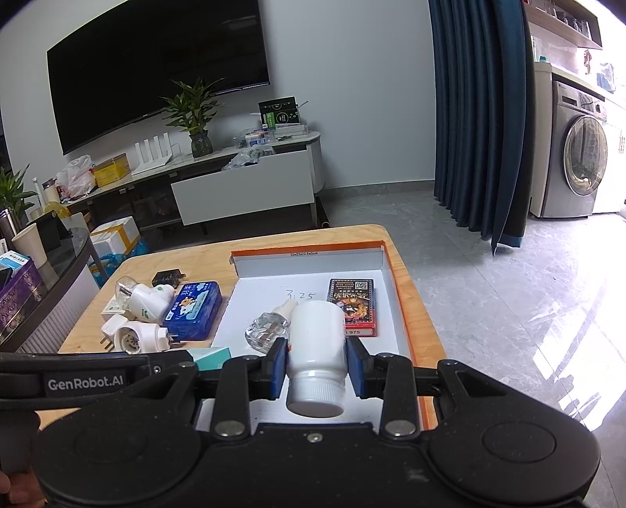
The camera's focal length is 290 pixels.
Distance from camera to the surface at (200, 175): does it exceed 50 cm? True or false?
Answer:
true
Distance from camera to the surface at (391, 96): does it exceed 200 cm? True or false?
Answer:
false
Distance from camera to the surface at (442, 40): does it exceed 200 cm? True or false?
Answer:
false
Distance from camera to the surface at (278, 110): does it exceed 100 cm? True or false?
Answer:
true
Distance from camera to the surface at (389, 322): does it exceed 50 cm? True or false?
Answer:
false
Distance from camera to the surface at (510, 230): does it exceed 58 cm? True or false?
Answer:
true
